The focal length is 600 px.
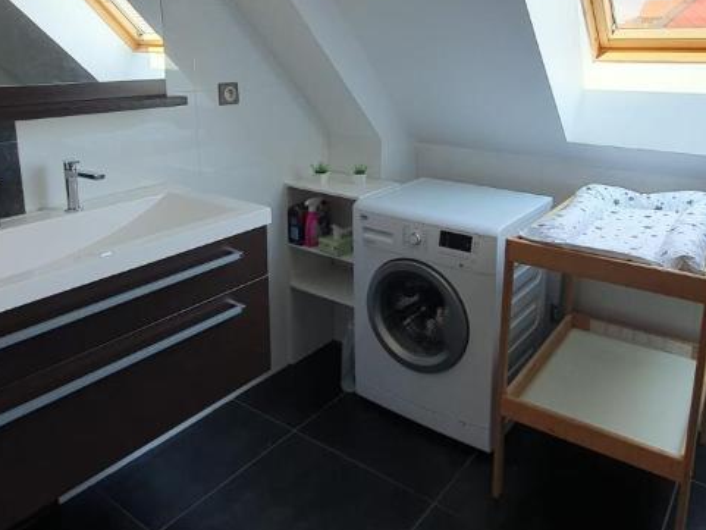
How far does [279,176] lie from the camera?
241cm

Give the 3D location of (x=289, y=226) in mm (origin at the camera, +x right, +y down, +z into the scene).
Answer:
(-264, -181, 2551)

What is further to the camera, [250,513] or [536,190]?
[536,190]

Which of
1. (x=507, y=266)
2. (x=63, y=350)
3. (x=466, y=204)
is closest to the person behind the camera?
(x=63, y=350)

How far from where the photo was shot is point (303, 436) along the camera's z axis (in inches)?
91.3

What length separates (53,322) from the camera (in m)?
1.27

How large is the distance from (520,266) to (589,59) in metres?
0.79

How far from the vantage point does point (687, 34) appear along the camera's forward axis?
73.0 inches

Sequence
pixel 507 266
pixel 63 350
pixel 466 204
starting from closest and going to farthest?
pixel 63 350, pixel 507 266, pixel 466 204

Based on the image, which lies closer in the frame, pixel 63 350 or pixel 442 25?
pixel 63 350

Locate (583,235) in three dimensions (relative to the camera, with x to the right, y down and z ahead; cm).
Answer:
(65, -9, 169)

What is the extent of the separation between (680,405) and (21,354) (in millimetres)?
1779

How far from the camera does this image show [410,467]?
2174 millimetres

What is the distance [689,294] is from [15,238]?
5.59ft

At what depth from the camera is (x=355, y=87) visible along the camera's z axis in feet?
7.19

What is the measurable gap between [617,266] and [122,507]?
1643 millimetres

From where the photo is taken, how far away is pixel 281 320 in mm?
2671

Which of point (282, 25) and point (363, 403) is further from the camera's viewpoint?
point (363, 403)

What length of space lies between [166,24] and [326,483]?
158 cm

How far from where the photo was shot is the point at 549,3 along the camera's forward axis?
1.72m

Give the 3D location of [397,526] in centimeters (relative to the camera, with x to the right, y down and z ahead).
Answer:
(14, 75, 196)

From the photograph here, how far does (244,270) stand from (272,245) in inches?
34.2

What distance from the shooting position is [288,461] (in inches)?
86.7
